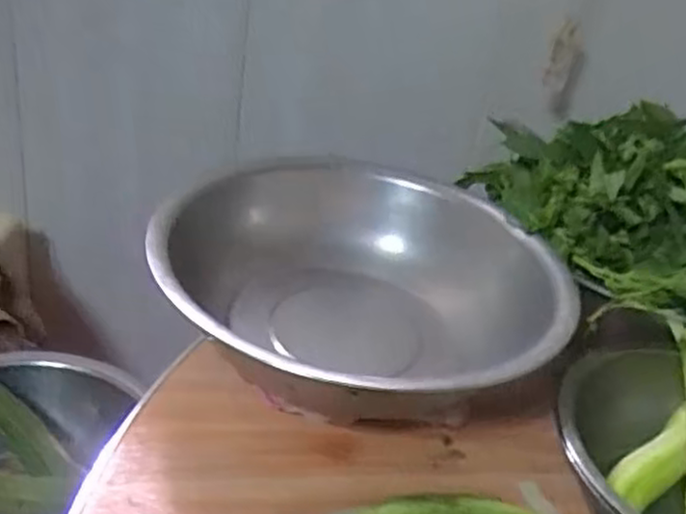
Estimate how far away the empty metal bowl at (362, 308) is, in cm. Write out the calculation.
Edges: (145, 235), (577, 327)
Actual size ≈ 41.3 cm
Apparent size = √((577 - 145)² + (327 - 235)²) = 442 px
Focal length ≈ 750 px
Depth = focal length × actual size / apparent size = 750 × 41.3 / 442 = 70.1 cm
